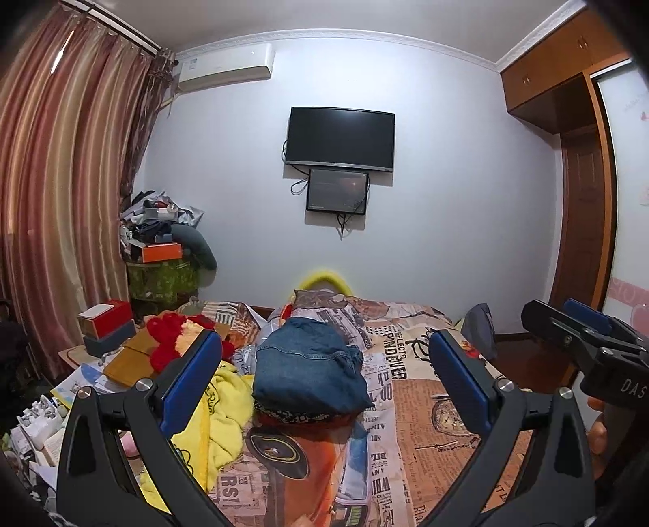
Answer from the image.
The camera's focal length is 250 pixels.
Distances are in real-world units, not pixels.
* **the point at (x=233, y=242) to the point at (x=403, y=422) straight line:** 65.0 inches.
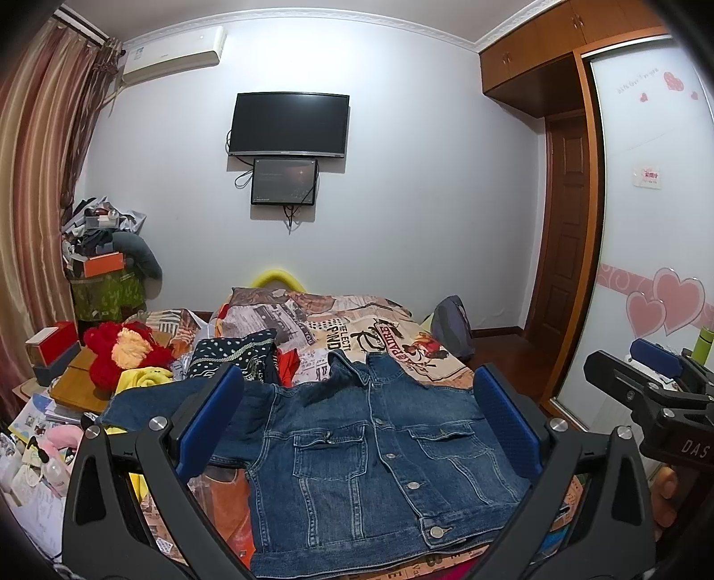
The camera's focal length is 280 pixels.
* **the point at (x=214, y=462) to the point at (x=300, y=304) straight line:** 28.3 inches.
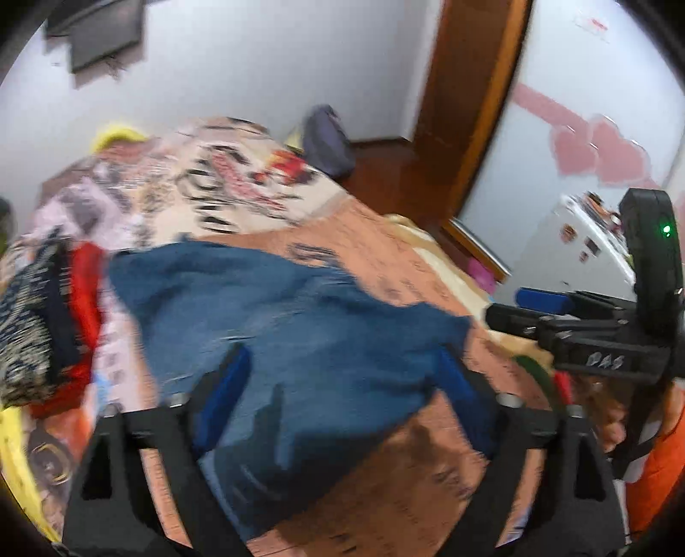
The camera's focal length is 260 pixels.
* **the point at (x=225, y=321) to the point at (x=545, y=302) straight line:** 11.3 inches.
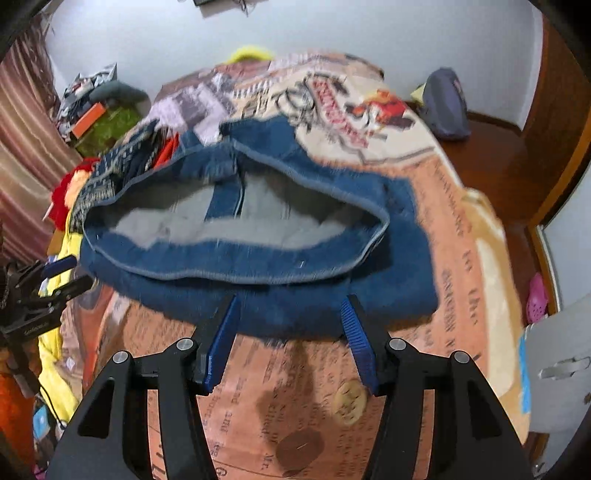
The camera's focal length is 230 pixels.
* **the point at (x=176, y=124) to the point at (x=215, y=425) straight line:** 26.3 inches.
